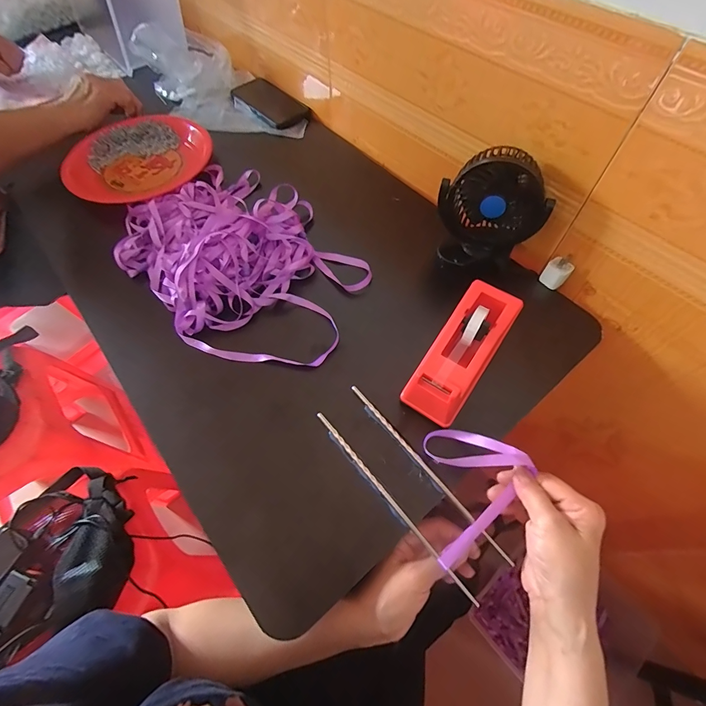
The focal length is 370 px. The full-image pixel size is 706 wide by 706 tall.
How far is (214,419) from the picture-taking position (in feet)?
1.372

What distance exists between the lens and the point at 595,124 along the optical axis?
37.0 centimetres

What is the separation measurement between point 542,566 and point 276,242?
0.456 metres

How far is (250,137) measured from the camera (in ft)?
2.204

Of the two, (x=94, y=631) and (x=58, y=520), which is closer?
(x=94, y=631)

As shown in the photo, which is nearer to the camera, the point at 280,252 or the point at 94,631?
the point at 94,631

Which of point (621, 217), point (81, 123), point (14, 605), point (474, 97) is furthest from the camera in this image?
point (81, 123)

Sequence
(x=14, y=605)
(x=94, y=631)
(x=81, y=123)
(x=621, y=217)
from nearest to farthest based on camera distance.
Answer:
(x=94, y=631), (x=621, y=217), (x=14, y=605), (x=81, y=123)

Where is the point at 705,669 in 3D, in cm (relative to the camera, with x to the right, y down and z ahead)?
(66.6, 59.9, 70.0)

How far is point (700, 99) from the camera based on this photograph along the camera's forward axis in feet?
0.999

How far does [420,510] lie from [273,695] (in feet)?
0.967

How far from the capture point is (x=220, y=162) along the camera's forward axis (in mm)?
645

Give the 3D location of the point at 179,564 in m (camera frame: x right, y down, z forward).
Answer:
(-0.292, 0.356, 0.622)

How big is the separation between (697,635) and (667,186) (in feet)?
2.781

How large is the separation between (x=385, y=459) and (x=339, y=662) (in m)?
0.266

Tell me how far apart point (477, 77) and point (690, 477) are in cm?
61.2

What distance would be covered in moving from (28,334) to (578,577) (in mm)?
1127

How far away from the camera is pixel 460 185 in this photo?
1.436 feet

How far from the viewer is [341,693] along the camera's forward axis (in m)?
0.410

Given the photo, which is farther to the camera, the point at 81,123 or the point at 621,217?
the point at 81,123

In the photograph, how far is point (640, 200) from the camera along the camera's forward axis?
37.8 centimetres

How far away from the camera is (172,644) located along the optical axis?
0.344 m

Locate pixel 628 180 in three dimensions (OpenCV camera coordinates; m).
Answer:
(0.280, -0.176, 0.378)
